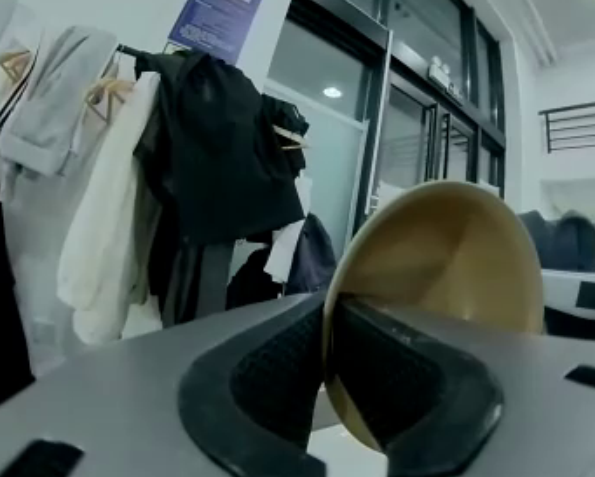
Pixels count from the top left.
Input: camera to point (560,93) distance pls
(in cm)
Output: 276
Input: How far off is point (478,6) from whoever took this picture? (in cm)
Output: 225
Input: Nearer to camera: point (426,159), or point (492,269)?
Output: point (492,269)
